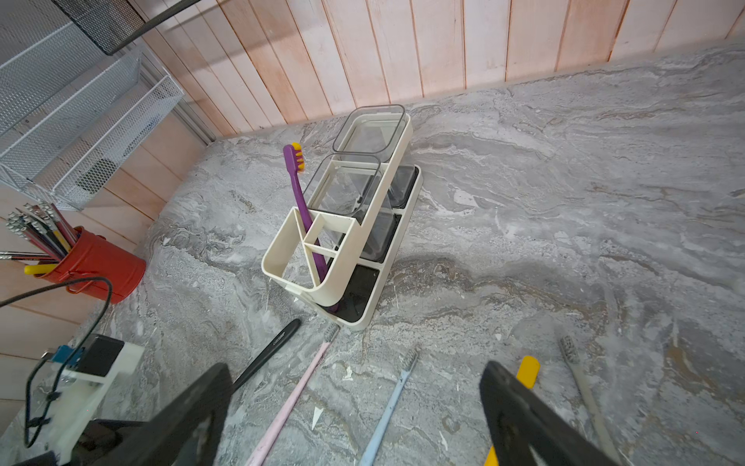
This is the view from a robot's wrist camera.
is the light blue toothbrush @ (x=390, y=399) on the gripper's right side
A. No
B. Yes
B
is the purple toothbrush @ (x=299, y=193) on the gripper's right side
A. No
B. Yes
A
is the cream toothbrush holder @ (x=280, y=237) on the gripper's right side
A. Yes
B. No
B
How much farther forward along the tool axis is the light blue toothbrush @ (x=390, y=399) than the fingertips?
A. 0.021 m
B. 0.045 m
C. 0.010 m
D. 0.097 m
D
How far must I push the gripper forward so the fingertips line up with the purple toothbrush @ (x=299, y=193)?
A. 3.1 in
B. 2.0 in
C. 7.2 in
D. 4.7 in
C
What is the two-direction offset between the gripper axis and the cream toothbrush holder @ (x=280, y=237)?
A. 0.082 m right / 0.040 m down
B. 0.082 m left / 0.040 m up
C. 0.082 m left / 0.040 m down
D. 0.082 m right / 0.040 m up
C
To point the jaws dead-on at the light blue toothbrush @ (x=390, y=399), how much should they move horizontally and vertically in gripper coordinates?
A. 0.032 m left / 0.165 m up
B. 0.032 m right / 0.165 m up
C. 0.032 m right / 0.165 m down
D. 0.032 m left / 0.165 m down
C
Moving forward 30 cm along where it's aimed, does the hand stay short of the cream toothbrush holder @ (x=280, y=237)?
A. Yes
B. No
B
